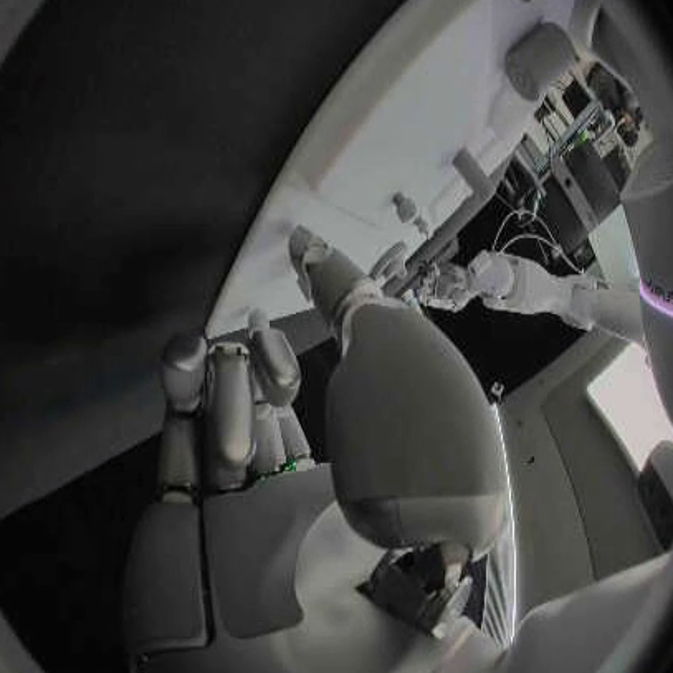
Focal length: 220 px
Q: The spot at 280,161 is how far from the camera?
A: 8.5 centimeters
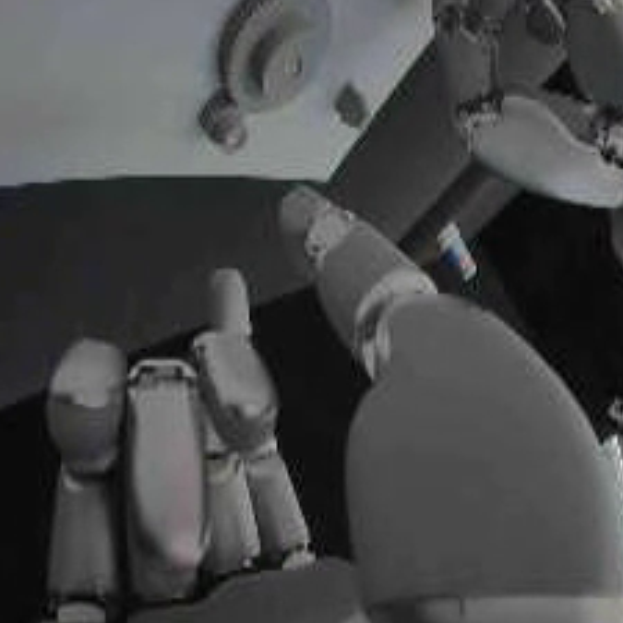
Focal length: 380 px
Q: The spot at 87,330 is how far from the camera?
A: 24.6 centimeters
